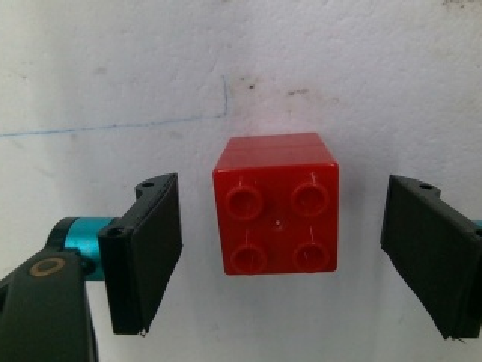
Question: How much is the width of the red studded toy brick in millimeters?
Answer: 30

